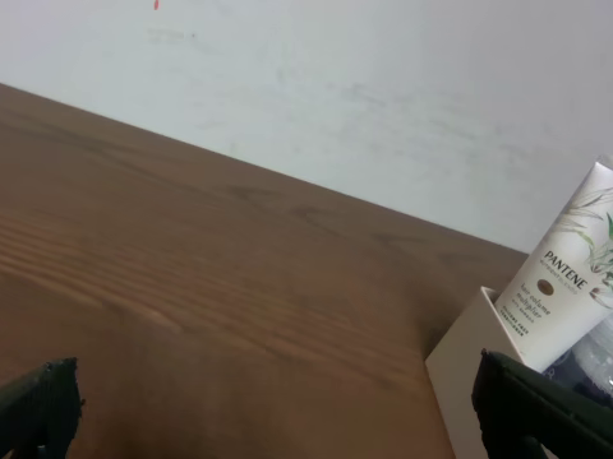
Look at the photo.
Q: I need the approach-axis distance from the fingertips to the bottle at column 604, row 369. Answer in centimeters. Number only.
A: 12.6
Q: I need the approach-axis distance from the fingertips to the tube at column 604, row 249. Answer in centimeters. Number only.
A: 14.5
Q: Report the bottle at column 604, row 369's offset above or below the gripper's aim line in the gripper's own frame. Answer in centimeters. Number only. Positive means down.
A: 12.2
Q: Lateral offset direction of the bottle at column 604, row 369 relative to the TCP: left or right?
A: right
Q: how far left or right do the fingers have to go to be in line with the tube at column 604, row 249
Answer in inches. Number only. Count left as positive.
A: -7.9
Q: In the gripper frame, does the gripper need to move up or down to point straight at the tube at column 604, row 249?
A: down
